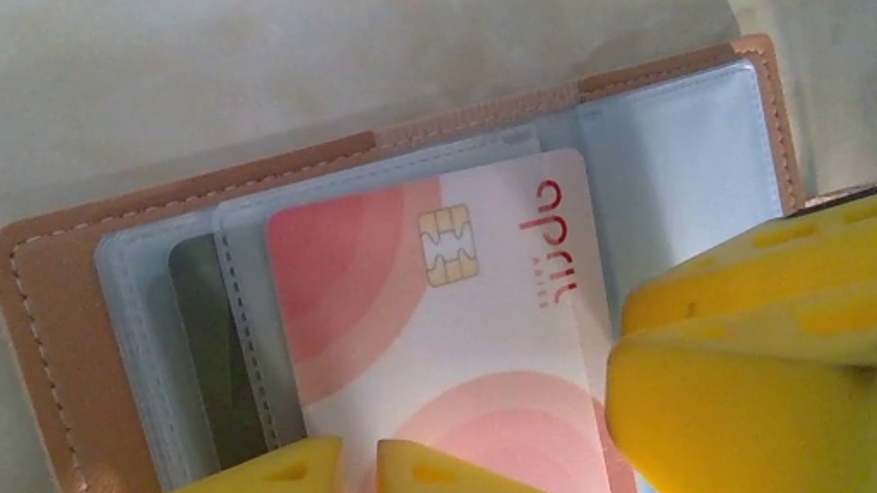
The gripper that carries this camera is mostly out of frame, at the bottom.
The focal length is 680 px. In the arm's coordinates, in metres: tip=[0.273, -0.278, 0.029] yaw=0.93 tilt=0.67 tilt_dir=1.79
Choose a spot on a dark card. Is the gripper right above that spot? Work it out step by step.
Dark card: at (209, 341)
Where the gripper would land: (352, 466)
Offset right in the image ≈ -0.021 m
Offset up in the image ≈ 0.019 m
Image right, in the arm's axes = (cos(yaw), sin(yaw)) = (cos(0.93), sin(0.93)) = (0.598, 0.802)
Image up, in the arm's axes = (-sin(yaw), cos(yaw)) = (-0.802, 0.598)
Move = offset right × image right + offset up × image up = -0.021 × (0.598, 0.802) + 0.019 × (-0.802, 0.598) = (-0.028, -0.005) m
New position = tip + move = (0.273, -0.278) + (-0.028, -0.005) = (0.245, -0.283) m
Length of the move = √((-0.028)² + (-0.005)²) = 0.028 m
Lined up (within 0.02 m)? 0.028 ≥ 0.02, so no
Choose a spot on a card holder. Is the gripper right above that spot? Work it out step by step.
Card holder: at (41, 324)
Where the gripper would land: (352, 466)
Offset right in the image ≈ -0.040 m
Offset up in the image ≈ 0.022 m
Image right, in the arm's axes = (cos(yaw), sin(yaw)) = (cos(0.93), sin(0.93)) = (0.598, 0.802)
Image up, in the arm's axes = (-sin(yaw), cos(yaw)) = (-0.802, 0.598)
Move = offset right × image right + offset up × image up = -0.040 × (0.598, 0.802) + 0.022 × (-0.802, 0.598) = (-0.042, -0.019) m
New position = tip + move = (0.273, -0.278) + (-0.042, -0.019) = (0.231, -0.297) m
Length of the move = √((-0.042)² + (-0.019)²) = 0.046 m
Lined up (within 0.02 m)? 0.046 ≥ 0.02, so no
